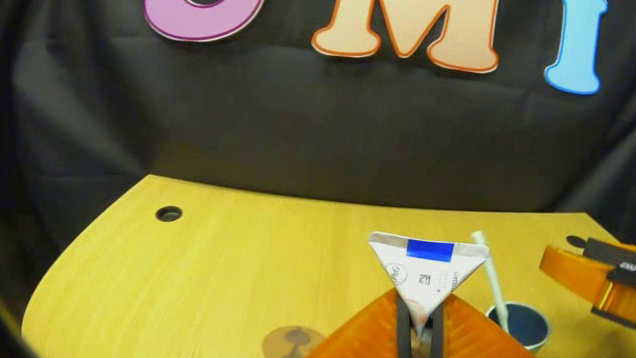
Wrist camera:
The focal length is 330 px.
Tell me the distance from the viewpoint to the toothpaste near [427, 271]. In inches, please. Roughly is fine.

5

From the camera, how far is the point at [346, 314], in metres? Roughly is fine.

0.39

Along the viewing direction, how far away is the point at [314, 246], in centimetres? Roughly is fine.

54

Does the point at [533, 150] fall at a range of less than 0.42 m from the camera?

no

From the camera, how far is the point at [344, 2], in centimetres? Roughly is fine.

49

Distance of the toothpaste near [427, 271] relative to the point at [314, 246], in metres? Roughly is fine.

0.43

